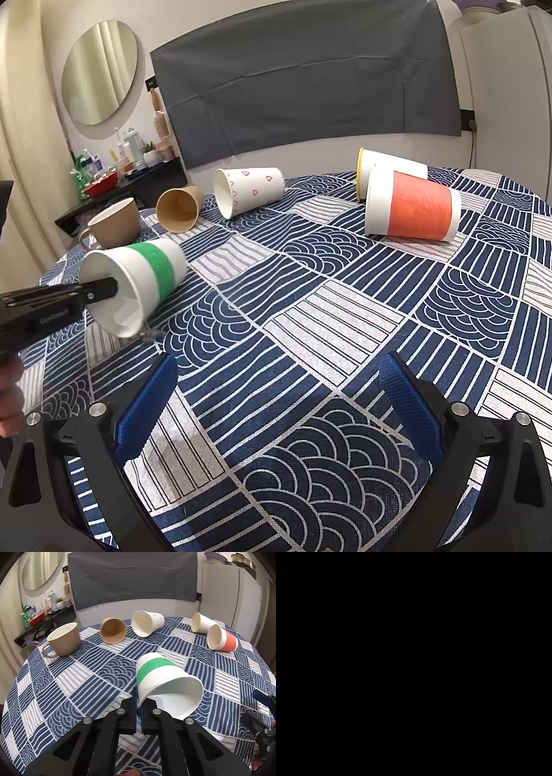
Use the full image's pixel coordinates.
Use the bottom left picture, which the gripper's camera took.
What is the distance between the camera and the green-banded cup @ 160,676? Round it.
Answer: It's roughly 0.09 m from the lens.
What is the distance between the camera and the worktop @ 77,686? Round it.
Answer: It's roughly 0.18 m from the lens.
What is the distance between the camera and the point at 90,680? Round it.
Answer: It's roughly 0.19 m from the lens.
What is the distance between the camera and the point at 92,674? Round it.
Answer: It's roughly 0.20 m from the lens.
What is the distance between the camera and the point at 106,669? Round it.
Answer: It's roughly 0.21 m from the lens.
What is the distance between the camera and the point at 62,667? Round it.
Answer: It's roughly 0.22 m from the lens.
